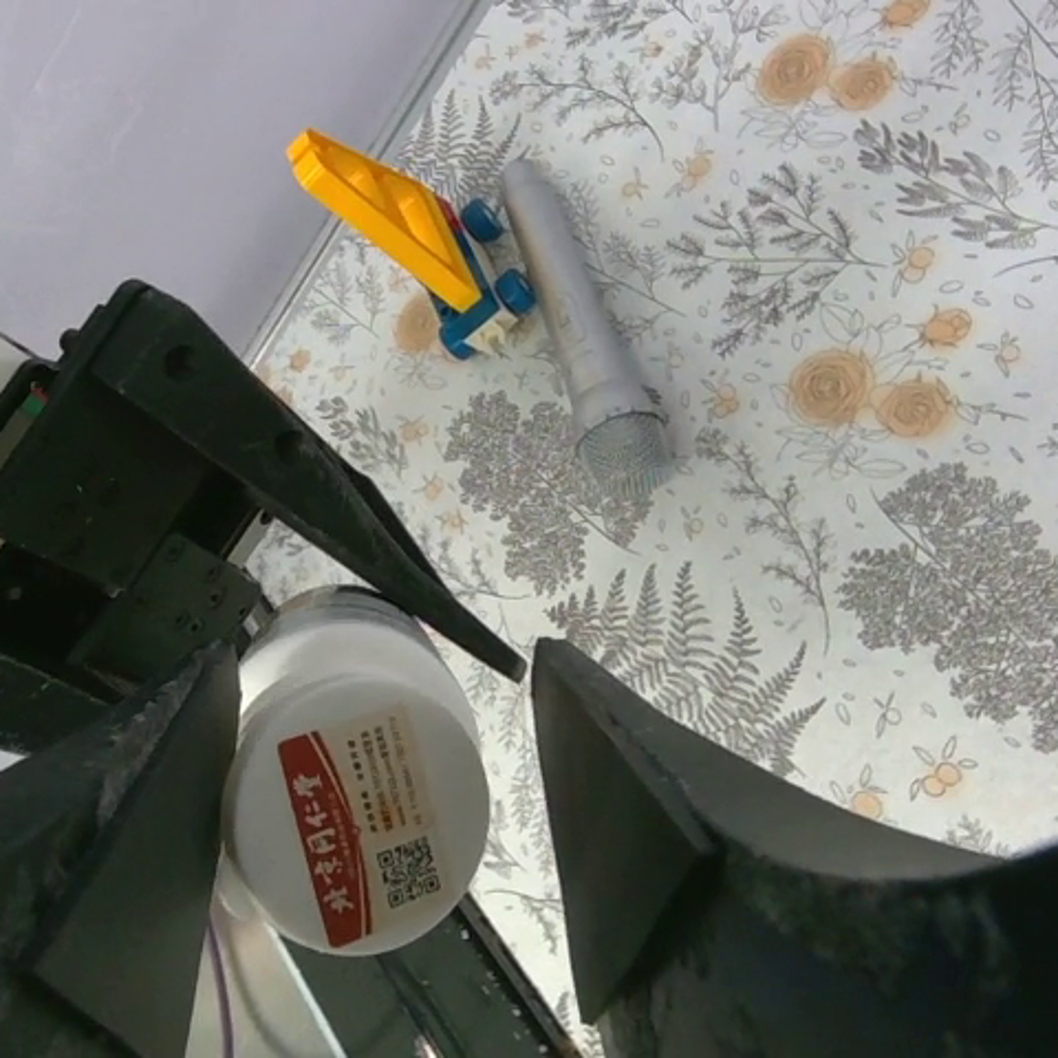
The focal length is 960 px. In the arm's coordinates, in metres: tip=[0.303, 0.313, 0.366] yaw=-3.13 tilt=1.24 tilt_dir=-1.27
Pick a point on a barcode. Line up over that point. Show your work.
Barcode: at (411, 880)
Spot straight below the gripper: (927, 742)
Gap right in the picture ≈ -0.002 m
Gap up in the picture ≈ -0.034 m
Picture right, in the arm's axes = (cos(yaw), sin(yaw)) = (cos(-3.13), sin(-3.13)) = (-1.000, -0.012)
Picture up, in the arm's axes = (-sin(yaw), cos(yaw)) = (0.012, -1.000)
Move = gap right × picture right + gap up × picture up = -0.002 × (-1.000, -0.012) + (-0.034) × (0.012, -1.000) = (0.002, 0.034) m
Goal = tip + move = (0.303, 0.313) + (0.002, 0.034) = (0.305, 0.347) m
Distance to move = √(0.002² + 0.034²) = 0.034 m
Lined up before moving (within 0.02 m)? 0.034 ≥ 0.02, so no
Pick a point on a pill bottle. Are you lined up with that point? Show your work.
Pill bottle: at (358, 803)
Spot straight below the gripper: (927, 742)
Gap right in the picture ≈ -0.005 m
Gap up in the picture ≈ -0.022 m
Picture right, in the arm's axes = (cos(yaw), sin(yaw)) = (cos(-3.13), sin(-3.13)) = (-1.000, -0.012)
Picture up, in the arm's axes = (-sin(yaw), cos(yaw)) = (0.012, -1.000)
Move = gap right × picture right + gap up × picture up = -0.005 × (-1.000, -0.012) + (-0.022) × (0.012, -1.000) = (0.005, 0.022) m
Goal = tip + move = (0.303, 0.313) + (0.005, 0.022) = (0.308, 0.335) m
Distance to move = √(0.005² + 0.022²) = 0.023 m
Lined up (within 0.02 m)? 0.023 ≥ 0.02, so no
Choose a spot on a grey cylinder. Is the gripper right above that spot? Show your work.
Grey cylinder: at (624, 452)
Spot straight below the gripper: (927, 742)
Gap right in the picture ≈ -0.110 m
Gap up in the picture ≈ 0.148 m
Picture right, in the arm's axes = (cos(yaw), sin(yaw)) = (cos(-3.13), sin(-3.13)) = (-1.000, -0.012)
Picture up, in the arm's axes = (-sin(yaw), cos(yaw)) = (0.012, -1.000)
Move = gap right × picture right + gap up × picture up = -0.110 × (-1.000, -0.012) + 0.148 × (0.012, -1.000) = (0.112, -0.147) m
Goal = tip + move = (0.303, 0.313) + (0.112, -0.147) = (0.415, 0.166) m
Distance to move = √(0.112² + (-0.147)²) = 0.185 m
Lined up (within 0.02 m)? 0.185 ≥ 0.02, so no
